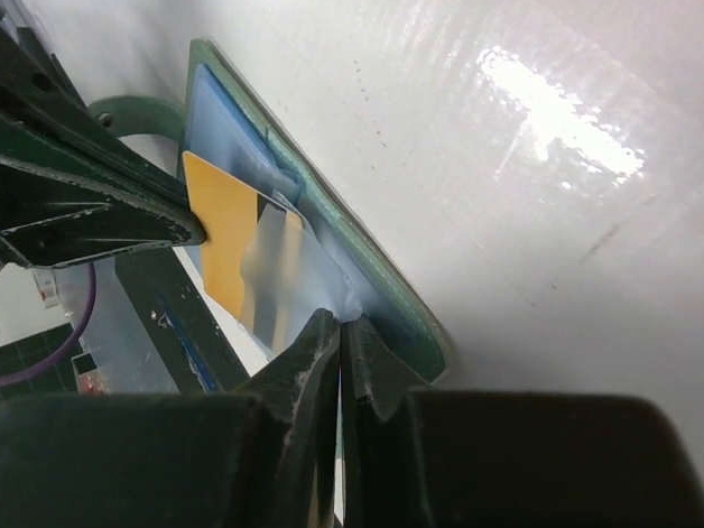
**Question:** Compute the depth of the card holder at 374,266 in camera coordinates.
**Answer:** about 14 cm

**Question:** what is distance of pixel 234,42 to the camera
**Answer:** about 16 cm

**Question:** what's the gap in depth from pixel 629,431 to pixel 250,364
**Answer:** about 21 cm

**Question:** Depth estimate for pixel 681,52, please.
**Answer:** about 7 cm

**Question:** Checking: how far is pixel 234,42 from the card holder at 374,266?
**Answer:** about 10 cm

**Question:** What's the distance to pixel 595,56 from the camera position?
**Answer:** about 8 cm

